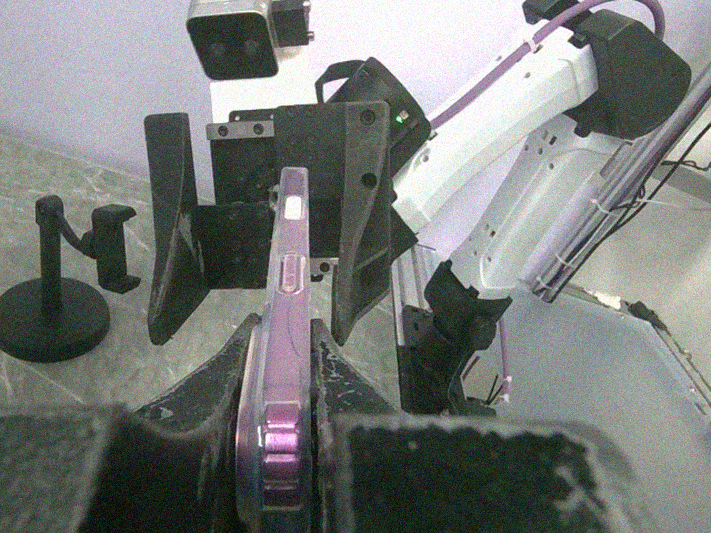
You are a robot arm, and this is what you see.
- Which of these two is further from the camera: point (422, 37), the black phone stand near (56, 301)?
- Point (422, 37).
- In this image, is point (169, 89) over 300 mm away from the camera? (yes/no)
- Yes.
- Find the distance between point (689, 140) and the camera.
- 767 mm.
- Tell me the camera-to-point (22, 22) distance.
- 653 mm.
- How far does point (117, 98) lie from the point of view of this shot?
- 717 mm.
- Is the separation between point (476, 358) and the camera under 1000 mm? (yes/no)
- Yes.
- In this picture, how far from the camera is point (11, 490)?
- 29 mm.
